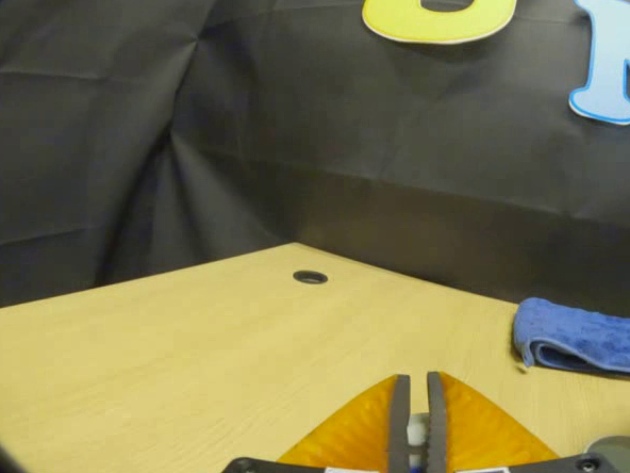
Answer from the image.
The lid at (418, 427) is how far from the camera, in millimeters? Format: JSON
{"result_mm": 95}

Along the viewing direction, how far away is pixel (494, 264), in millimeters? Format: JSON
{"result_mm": 575}

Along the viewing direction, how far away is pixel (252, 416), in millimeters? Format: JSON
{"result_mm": 247}

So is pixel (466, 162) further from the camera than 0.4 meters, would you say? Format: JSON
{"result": true}

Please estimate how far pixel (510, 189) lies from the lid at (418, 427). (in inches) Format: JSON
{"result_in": 22.2}

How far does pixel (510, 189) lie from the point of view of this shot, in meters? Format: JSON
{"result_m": 0.533}

